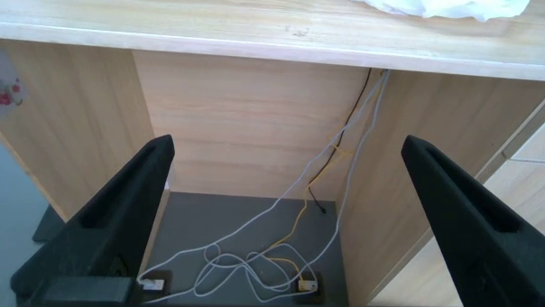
Given point (x=14, y=131) and point (x=365, y=263), return the one farther from the camera.
(A) point (x=14, y=131)
(B) point (x=365, y=263)
=> (B)
Which has the larger distance to the camera, point (x=515, y=32) or point (x=10, y=22)?
(A) point (x=515, y=32)
(B) point (x=10, y=22)
=> (A)
Depth of point (x=316, y=65) from the viewer?
(A) 36 in
(B) 22 in
=> (A)
distance from point (x=515, y=32) to point (x=10, y=22)?
(A) 24 in
(B) 7 in
(C) 13 in
=> (A)
Farther one, point (x=390, y=276) or point (x=313, y=207)?
(A) point (x=390, y=276)
(B) point (x=313, y=207)
=> (B)
